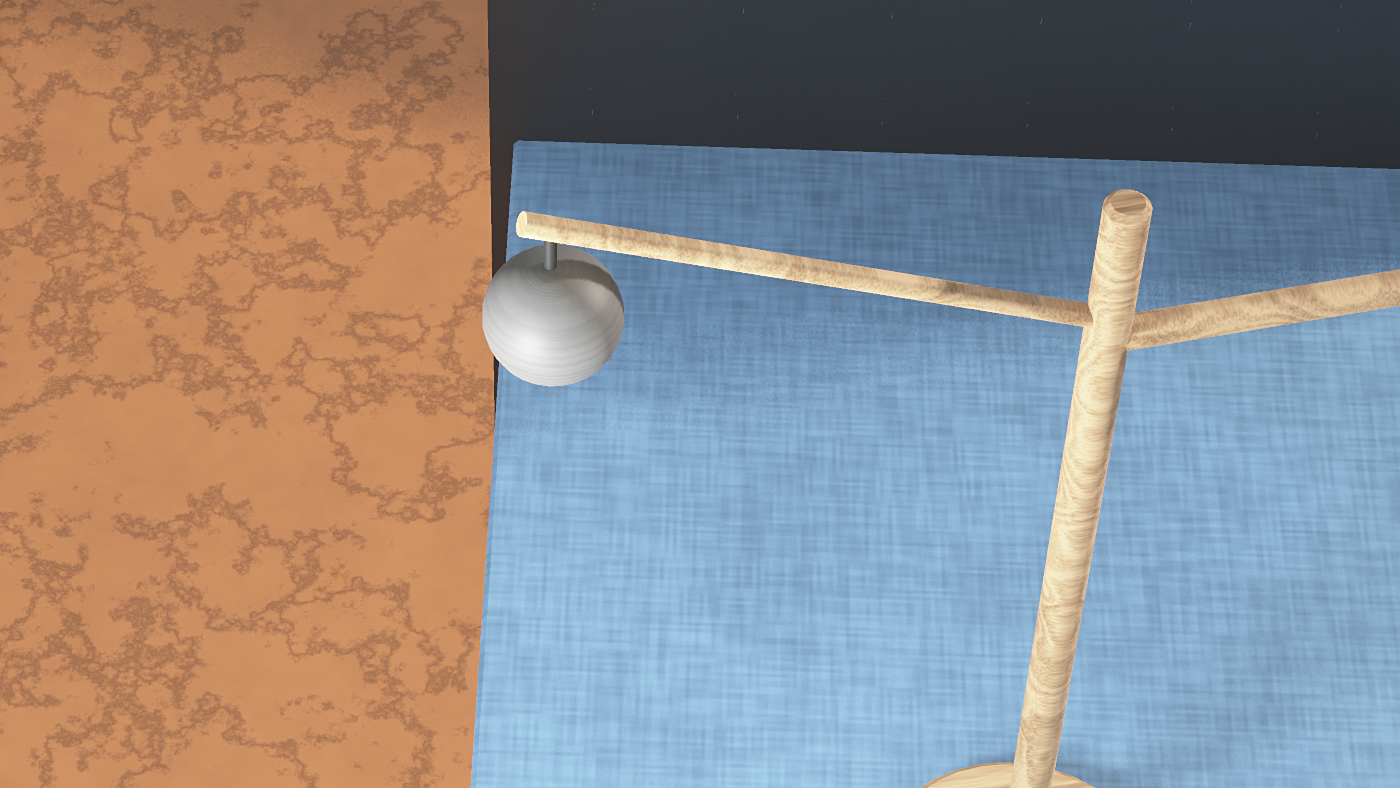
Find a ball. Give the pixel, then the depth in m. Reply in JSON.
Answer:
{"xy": [553, 316], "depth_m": 1.045}

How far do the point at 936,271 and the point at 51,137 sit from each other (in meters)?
1.361

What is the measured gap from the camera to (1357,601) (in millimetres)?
1449

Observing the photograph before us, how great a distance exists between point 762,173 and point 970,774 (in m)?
0.321

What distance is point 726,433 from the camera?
149.4cm

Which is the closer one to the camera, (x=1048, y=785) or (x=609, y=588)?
(x=1048, y=785)

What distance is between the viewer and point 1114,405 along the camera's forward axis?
114.5 cm

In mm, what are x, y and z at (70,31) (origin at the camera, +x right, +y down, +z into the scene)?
(-472, -272, 2854)

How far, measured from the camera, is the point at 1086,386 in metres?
1.138

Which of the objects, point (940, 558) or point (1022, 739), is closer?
point (1022, 739)

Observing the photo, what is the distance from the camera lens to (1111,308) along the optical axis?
110.9 centimetres

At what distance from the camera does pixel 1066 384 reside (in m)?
1.516

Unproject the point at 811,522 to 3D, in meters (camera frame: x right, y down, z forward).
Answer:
(0.043, 0.049, 1.466)

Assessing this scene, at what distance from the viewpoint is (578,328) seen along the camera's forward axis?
1.047m

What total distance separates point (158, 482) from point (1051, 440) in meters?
1.190

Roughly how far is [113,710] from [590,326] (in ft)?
4.789

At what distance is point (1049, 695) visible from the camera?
1253 millimetres

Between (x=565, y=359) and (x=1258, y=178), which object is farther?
(x=1258, y=178)
